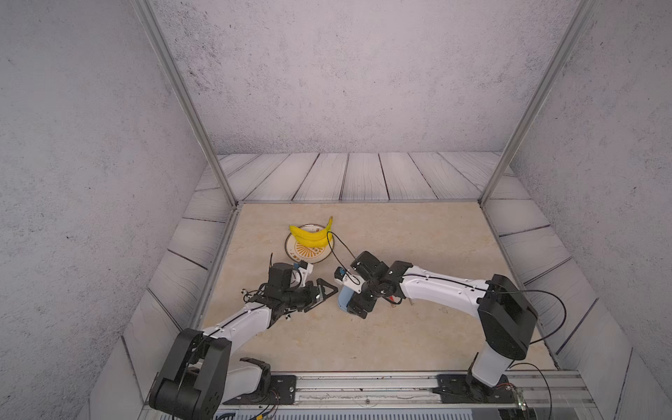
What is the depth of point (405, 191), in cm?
123.9
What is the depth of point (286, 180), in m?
1.20
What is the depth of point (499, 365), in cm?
55.4
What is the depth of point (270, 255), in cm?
104.8
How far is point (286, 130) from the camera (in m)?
1.01
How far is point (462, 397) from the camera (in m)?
0.73
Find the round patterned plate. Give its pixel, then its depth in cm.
(298, 251), 105.5 cm
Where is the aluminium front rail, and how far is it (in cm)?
(345, 391), 75.6 cm
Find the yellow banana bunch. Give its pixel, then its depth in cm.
(319, 239), 104.1 cm
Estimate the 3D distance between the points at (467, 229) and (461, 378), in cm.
59.2
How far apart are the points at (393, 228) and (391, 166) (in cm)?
26.9
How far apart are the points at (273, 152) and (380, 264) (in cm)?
67.3
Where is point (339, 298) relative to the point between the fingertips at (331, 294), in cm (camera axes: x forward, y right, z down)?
-0.5, 2.7, 1.2
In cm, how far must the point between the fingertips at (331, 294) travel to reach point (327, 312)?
9.0
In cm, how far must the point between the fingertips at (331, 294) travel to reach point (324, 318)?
9.7
